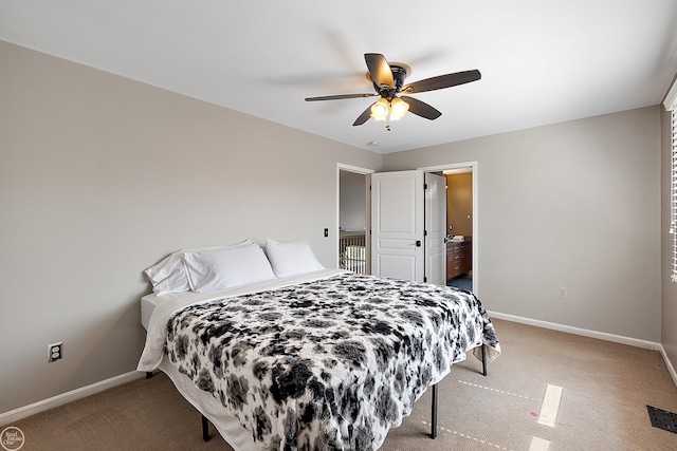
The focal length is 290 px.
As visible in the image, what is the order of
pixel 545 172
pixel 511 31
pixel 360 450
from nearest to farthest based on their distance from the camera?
pixel 360 450
pixel 511 31
pixel 545 172

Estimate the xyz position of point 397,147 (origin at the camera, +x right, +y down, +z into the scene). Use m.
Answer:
(0.92, -1.22, 4.59)

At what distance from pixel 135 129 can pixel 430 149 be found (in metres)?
3.68

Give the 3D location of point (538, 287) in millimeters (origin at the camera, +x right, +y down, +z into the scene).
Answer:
(2422, 754, 3555)

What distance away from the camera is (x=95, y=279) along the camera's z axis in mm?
2232

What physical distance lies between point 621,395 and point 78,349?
159 inches

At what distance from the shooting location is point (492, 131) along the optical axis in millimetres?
3734

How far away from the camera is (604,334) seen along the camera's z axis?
3.16 meters

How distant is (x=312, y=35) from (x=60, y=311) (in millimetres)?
2571

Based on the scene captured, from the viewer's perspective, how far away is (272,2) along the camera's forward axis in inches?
61.6

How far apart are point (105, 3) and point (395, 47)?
1.67 meters

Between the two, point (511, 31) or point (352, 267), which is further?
point (352, 267)

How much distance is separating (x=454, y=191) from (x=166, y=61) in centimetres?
589

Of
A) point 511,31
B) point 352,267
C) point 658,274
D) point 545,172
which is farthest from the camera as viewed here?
point 352,267

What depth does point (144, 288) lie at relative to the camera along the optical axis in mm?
2479

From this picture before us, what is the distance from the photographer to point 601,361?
8.82 feet

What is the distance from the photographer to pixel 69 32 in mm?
1826

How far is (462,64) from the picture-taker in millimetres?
2170

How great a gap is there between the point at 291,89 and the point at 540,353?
341cm

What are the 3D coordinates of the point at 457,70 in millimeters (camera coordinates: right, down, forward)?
(908, -1187, 2246)

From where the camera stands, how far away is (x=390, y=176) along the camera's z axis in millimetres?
4629

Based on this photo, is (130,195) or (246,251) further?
(246,251)
